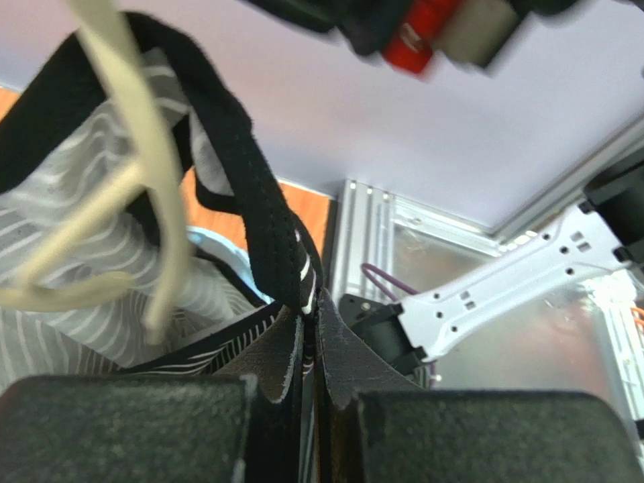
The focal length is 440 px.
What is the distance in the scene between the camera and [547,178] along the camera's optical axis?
0.67m

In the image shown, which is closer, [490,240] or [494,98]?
[494,98]

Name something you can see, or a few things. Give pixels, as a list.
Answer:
- striped cloth (25, 249)
- black strap (265, 201)

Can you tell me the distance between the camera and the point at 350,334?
0.10 meters

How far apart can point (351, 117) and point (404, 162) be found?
0.12m

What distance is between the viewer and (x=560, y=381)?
672mm

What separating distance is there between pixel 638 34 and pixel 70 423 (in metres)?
0.63

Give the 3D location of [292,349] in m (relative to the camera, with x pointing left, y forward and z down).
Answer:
(0.007, 0.094, 0.023)

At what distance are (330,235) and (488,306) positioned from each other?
0.32 meters

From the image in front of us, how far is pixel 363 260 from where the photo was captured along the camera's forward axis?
653mm

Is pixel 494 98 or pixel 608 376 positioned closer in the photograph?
pixel 494 98

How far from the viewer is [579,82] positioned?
1.760 ft

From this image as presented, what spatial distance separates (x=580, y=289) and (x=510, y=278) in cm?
51.1

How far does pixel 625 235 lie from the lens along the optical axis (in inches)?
13.60

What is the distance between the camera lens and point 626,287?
0.76m

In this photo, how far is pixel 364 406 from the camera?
0.03 metres

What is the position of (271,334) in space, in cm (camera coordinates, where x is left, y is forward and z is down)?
(1.2, 10.3, 2.2)

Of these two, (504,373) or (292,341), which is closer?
(292,341)
